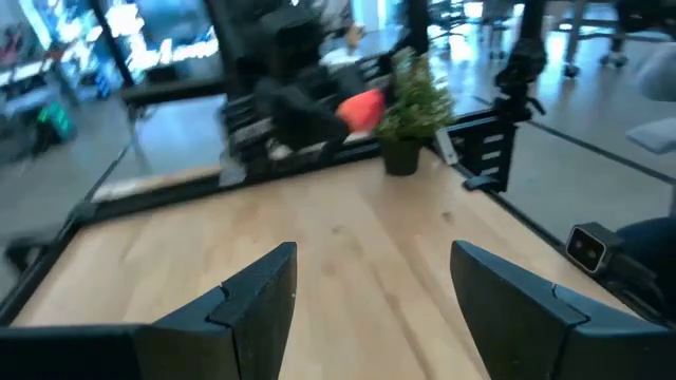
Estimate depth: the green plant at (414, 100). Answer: Estimated at 542 mm.
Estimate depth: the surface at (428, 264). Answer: Estimated at 450 mm.
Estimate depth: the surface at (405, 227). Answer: Estimated at 524 mm.
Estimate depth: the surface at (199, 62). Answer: Estimated at 1225 mm.
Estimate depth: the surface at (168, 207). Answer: Estimated at 677 mm.
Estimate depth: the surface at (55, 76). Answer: Estimated at 4573 mm.
